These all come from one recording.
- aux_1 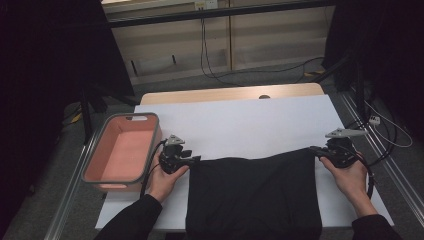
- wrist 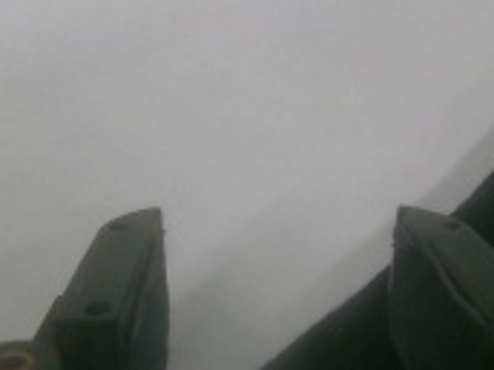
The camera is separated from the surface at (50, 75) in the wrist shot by 15.1 cm.
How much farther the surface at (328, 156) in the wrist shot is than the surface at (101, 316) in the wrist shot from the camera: 8.2 cm.
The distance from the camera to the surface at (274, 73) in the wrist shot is 16.5 cm.
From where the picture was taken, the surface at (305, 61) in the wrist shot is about 16.9 cm away.
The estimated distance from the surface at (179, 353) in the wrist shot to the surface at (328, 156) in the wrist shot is 6.1 cm.
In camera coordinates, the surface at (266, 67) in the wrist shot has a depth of 16.5 cm.
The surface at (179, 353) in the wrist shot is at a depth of 11.9 cm.
